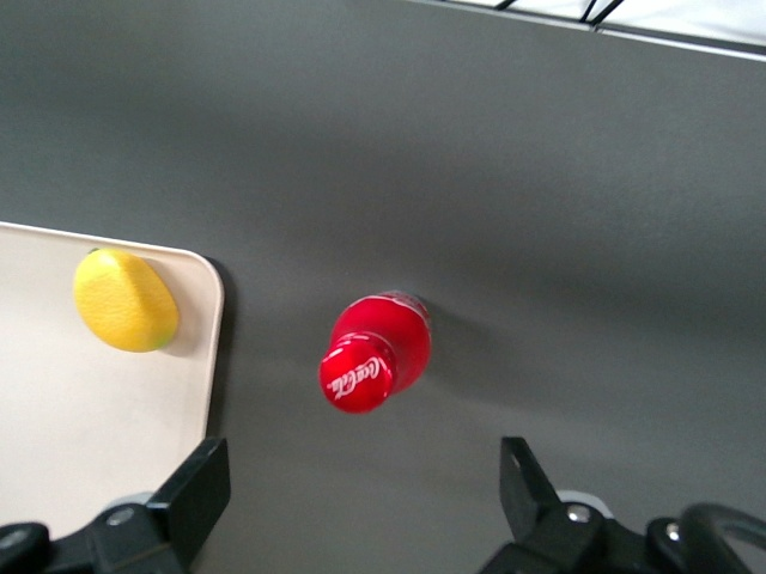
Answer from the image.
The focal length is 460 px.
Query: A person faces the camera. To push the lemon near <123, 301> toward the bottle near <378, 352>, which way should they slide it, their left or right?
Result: left
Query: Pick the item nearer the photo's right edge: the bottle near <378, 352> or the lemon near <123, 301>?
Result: the bottle
